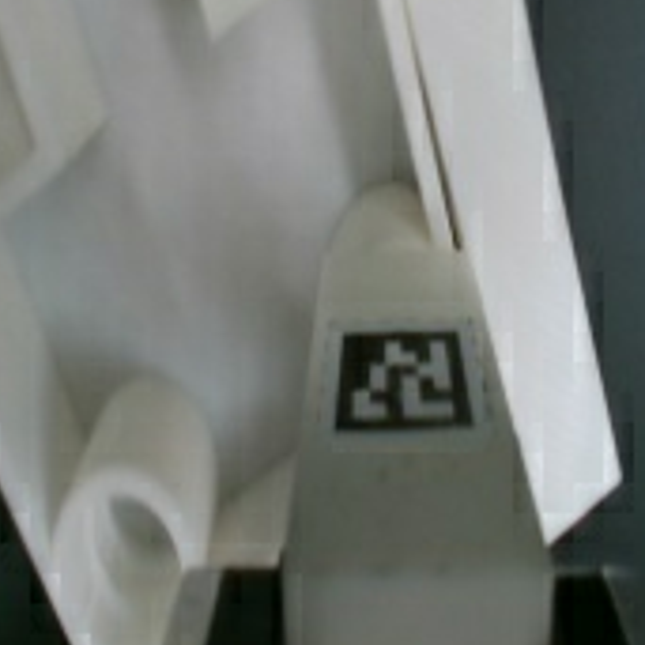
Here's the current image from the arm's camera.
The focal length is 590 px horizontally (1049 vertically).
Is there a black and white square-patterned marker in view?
Yes, there is.
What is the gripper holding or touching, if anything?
It's hard to be sure, but the pale piece with the marker appears to be in front of or between the dark parts at the bottom edge.
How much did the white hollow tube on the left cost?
I can't tell its price from the photo.
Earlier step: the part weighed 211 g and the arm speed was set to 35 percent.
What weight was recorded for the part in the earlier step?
The part's recorded weight was 211 g.
How far from the camera would you say the tagged post at <405, 371> is?
approx. 87 mm
